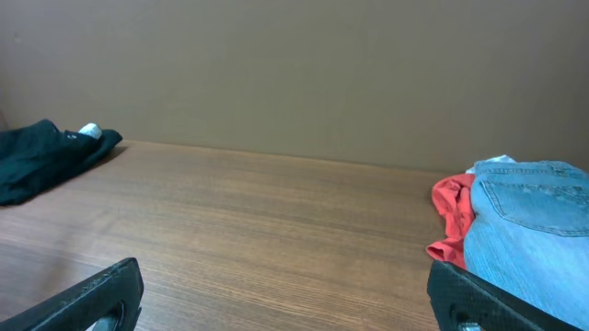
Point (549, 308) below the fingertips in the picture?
yes
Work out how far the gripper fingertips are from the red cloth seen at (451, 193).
approximately 17.7 inches
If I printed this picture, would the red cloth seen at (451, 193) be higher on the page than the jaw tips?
yes
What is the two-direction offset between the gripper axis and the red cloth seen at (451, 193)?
right 9.8 inches, then down 6.5 inches
